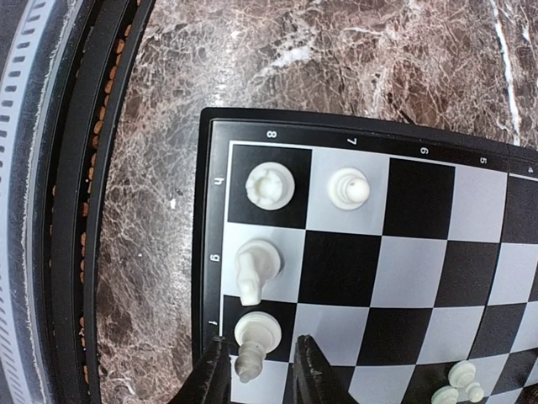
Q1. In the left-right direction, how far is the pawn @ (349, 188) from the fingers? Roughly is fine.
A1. 3cm right

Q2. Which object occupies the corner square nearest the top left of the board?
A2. A white rook

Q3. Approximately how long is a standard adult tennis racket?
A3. About 69 centimetres

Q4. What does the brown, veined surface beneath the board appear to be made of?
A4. It appears to be made of marble or a marble-patterned material.

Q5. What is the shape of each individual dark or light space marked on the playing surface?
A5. Square

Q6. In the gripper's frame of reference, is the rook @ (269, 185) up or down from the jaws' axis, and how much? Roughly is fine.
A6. 5cm up

